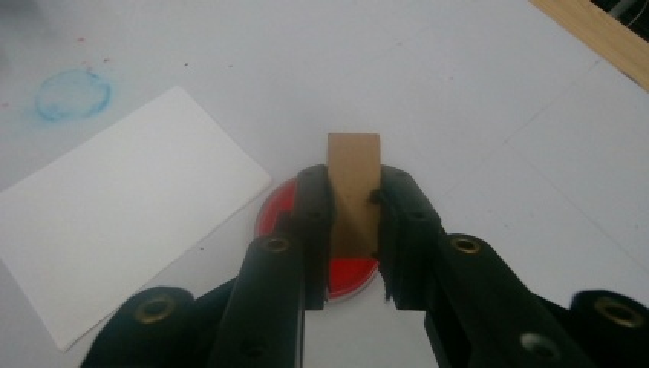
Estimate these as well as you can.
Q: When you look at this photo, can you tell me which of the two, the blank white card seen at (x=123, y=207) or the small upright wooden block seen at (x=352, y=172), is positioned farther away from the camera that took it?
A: blank white card
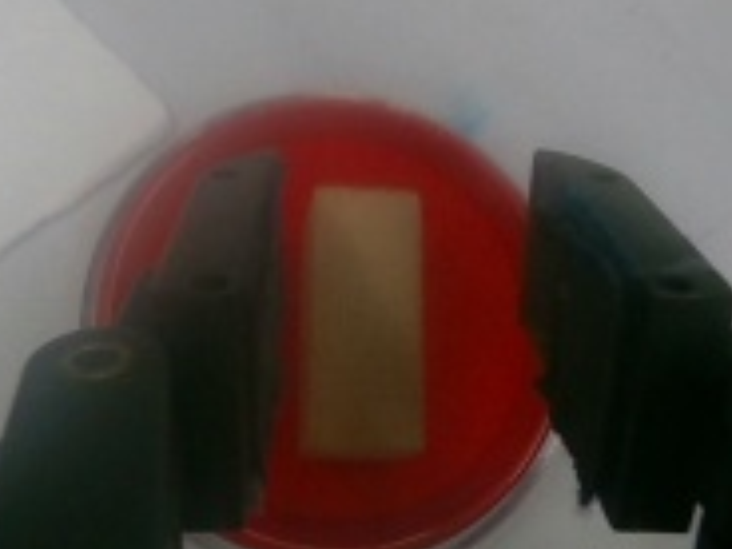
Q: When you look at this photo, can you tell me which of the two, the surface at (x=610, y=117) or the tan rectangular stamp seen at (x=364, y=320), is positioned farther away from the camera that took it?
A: surface at (x=610, y=117)
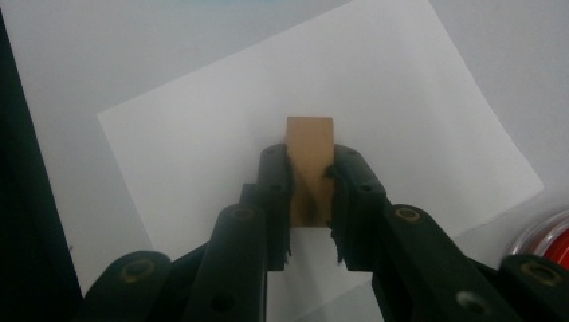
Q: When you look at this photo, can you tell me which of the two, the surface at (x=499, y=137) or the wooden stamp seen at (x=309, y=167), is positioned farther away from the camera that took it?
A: surface at (x=499, y=137)
